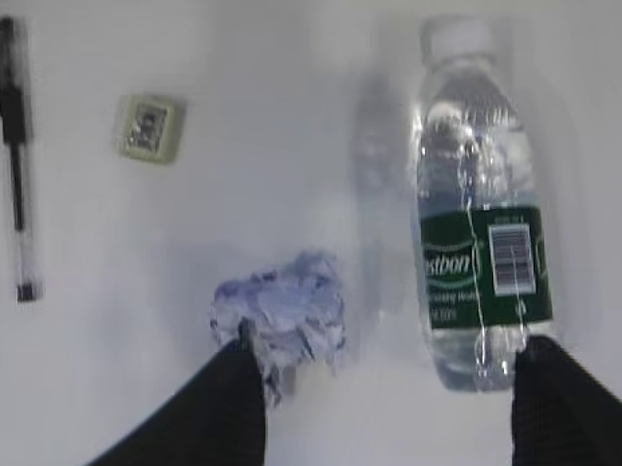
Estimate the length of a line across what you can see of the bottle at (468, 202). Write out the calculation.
True size ≈ 5.7 cm
Edges: (417, 209), (535, 195)
Apparent size = √((535 - 417)² + (209 - 195)²) = 119 px
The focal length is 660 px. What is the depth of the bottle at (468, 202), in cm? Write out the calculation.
Depth = focal length × true size / apparent size = 660 × 5.7 / 119 = 31.6 cm
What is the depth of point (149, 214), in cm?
35.7
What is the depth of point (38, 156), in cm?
35.9
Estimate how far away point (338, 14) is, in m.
0.371
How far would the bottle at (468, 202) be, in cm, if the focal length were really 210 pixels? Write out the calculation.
Depth = focal length × true size / apparent size = 210 × 5.7 / 119 = 10.1 cm
